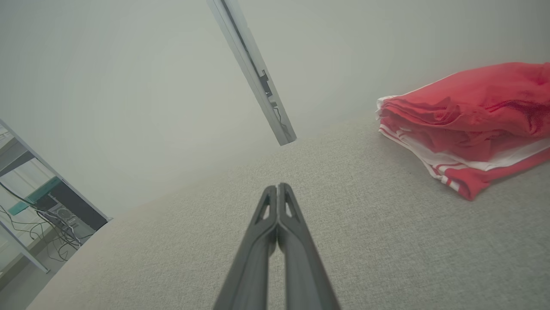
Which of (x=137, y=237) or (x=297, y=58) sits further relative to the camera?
(x=297, y=58)

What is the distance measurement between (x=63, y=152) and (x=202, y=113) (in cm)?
63.9

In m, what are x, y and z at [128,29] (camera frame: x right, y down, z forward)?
(-0.430, -0.421, 0.605)

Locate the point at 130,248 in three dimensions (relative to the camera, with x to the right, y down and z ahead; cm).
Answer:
(-26.6, 14.0, 38.5)

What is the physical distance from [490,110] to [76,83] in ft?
3.390

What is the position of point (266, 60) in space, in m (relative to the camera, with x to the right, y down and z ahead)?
(-0.026, -0.338, 0.642)

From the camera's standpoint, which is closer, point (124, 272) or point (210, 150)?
point (124, 272)

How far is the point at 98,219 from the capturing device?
4.580 feet

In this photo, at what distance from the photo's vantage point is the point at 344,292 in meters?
0.175

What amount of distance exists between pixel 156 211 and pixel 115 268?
14.6cm

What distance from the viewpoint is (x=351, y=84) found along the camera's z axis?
0.660 m

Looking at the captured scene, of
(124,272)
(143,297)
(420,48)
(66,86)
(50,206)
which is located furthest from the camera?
(50,206)

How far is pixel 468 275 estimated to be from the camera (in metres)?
0.147

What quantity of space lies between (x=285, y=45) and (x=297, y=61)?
0.054 meters

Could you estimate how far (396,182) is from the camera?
0.238 m

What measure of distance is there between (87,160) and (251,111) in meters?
0.723

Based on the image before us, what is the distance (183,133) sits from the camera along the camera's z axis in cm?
78.1

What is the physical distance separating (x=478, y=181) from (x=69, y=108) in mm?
1105

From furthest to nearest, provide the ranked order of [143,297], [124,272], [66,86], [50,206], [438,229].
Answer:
[50,206], [66,86], [124,272], [143,297], [438,229]

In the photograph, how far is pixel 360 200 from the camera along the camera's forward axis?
0.239 m

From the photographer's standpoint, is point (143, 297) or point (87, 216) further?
point (87, 216)

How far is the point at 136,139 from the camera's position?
0.801m

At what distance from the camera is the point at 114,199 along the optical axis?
0.975 m
